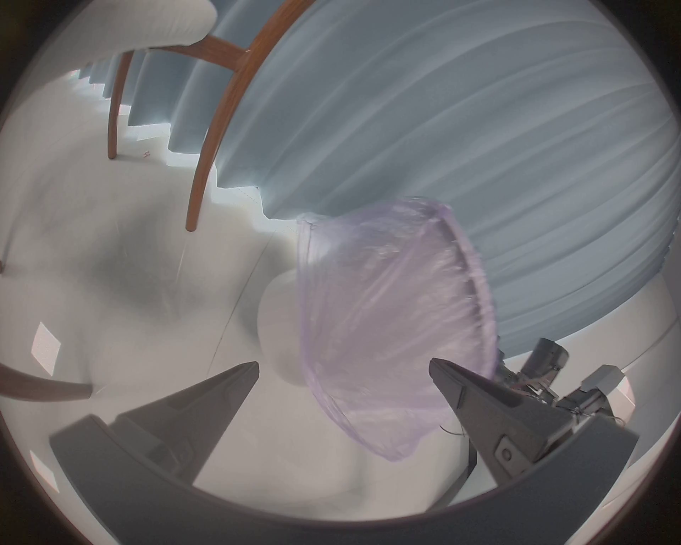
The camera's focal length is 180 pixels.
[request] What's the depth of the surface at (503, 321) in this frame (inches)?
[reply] 32.8
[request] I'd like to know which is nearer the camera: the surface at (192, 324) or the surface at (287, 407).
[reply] surface at (192, 324)
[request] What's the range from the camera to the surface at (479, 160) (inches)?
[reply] 13.9
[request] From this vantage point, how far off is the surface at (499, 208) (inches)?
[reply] 16.0
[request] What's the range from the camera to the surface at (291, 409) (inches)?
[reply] 15.1
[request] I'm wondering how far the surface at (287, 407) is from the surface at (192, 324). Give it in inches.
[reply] 11.5
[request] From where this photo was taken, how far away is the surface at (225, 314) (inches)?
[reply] 14.2
